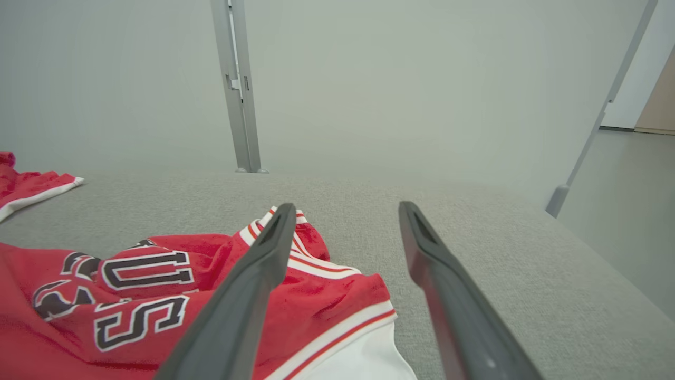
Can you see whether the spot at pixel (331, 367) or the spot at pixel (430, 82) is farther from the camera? Probably the spot at pixel (430, 82).
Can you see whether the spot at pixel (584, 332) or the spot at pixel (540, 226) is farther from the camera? Probably the spot at pixel (540, 226).
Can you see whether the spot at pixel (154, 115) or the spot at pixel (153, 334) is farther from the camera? Probably the spot at pixel (154, 115).
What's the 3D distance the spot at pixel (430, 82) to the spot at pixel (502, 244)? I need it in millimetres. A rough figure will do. Roughly 494 millimeters.
